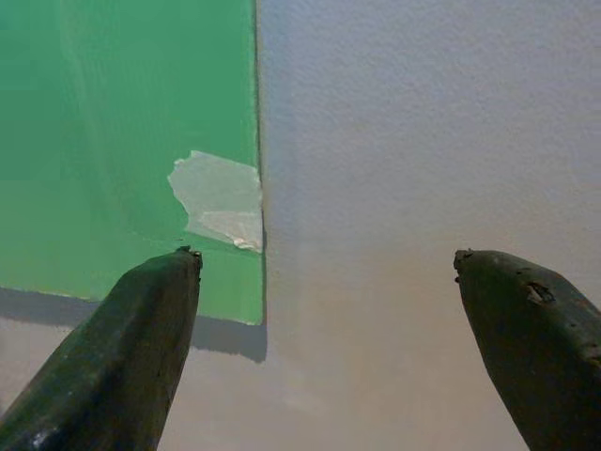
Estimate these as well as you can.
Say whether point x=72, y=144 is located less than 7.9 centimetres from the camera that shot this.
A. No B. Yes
A
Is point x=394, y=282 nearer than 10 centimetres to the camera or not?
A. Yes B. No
B
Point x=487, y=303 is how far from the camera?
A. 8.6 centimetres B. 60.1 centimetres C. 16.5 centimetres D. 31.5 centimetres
A
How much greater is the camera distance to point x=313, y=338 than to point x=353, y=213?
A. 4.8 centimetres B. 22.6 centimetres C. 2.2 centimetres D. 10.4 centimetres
A
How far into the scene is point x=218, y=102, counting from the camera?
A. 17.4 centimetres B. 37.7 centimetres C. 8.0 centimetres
A
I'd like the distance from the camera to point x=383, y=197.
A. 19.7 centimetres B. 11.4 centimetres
A
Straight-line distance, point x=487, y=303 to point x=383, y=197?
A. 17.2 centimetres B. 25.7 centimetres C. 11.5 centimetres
C
